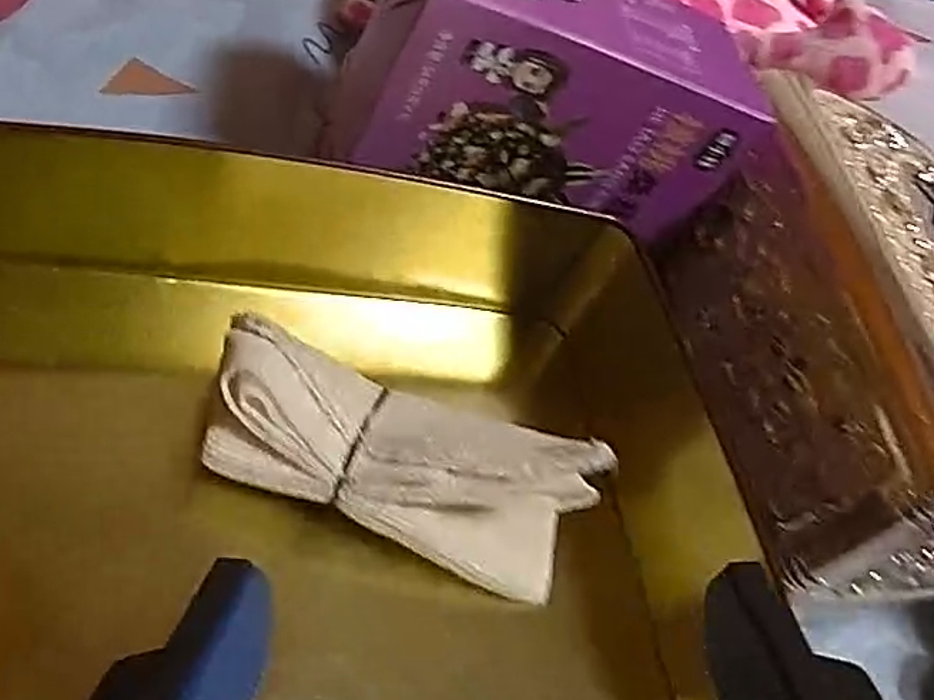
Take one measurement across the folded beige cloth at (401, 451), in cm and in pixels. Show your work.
Physical size ≈ 3.8 cm
Edge pixels: (371, 533), (422, 397)
Apparent size = √((422 - 371)² + (533 - 397)²) = 145 px
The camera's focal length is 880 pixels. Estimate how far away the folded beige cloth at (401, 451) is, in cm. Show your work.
Distance = focal length × physical size / apparent size = 880 × 3.8 / 145 = 23.1 cm
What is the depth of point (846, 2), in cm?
30.9
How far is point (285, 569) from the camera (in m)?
0.209
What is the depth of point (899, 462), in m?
0.211
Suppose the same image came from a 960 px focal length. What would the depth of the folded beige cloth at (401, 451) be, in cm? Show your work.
Distance = focal length × physical size / apparent size = 960 × 3.8 / 145 = 25.2 cm
